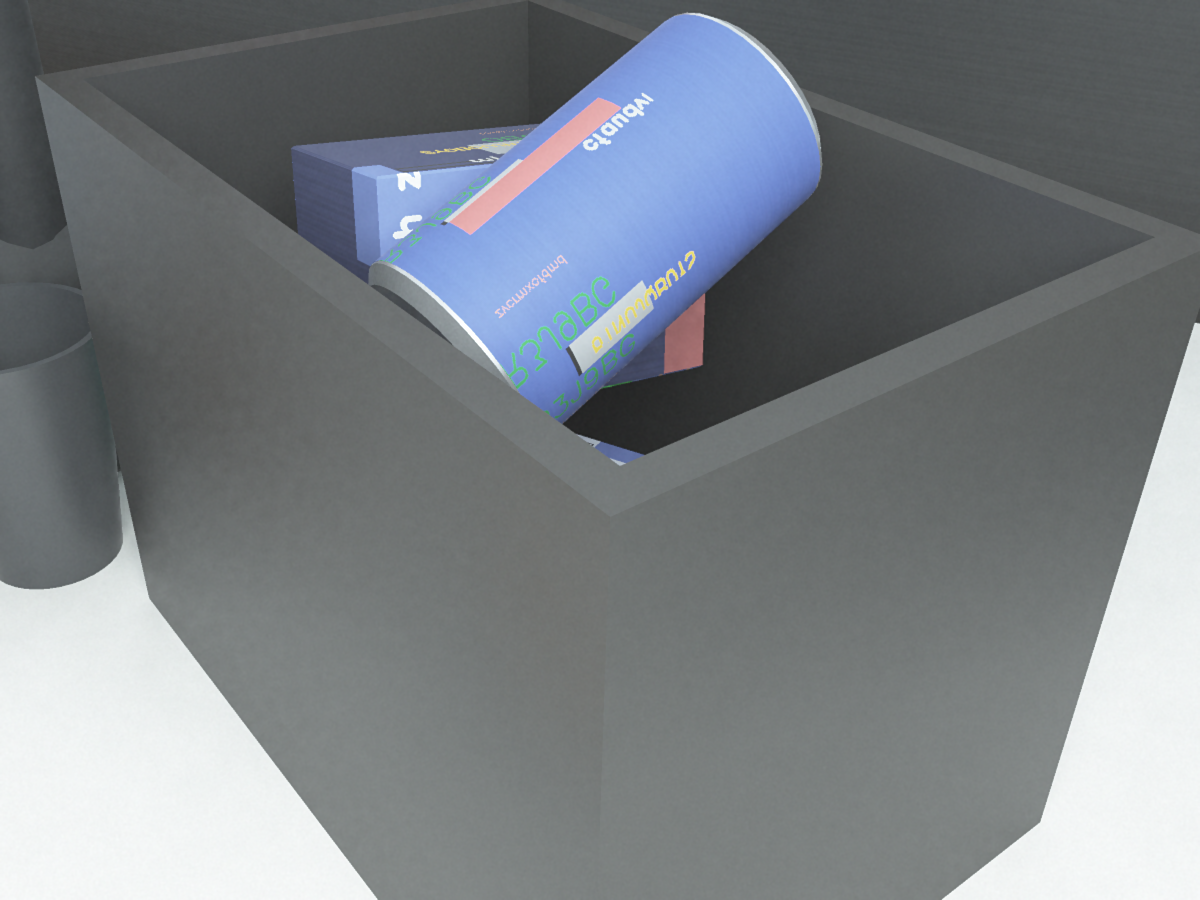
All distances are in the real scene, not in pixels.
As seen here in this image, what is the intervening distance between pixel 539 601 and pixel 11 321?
0.38 m

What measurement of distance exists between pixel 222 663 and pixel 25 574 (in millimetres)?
119

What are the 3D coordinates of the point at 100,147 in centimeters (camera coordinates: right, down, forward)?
(-15.1, -9.1, 39.1)

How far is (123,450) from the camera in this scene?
494 millimetres

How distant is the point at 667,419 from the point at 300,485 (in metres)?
0.21

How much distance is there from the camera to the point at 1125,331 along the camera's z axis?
0.32 metres

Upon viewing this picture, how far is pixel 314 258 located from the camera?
312 mm

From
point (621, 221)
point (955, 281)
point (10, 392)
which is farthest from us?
point (10, 392)

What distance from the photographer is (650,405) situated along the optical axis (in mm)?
539

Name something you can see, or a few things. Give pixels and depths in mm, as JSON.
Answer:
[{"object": "can", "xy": [612, 213], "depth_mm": 334}]

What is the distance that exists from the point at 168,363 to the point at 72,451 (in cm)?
13.2

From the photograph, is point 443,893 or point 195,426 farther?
point 195,426

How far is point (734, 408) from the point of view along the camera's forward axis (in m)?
0.49

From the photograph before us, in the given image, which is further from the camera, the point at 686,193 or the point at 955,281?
the point at 955,281

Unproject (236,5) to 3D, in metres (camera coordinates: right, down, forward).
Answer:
(-0.300, -0.367, 1.070)

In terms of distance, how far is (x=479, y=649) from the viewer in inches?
11.45

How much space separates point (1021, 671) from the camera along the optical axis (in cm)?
38.0

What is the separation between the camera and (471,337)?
32.1 cm
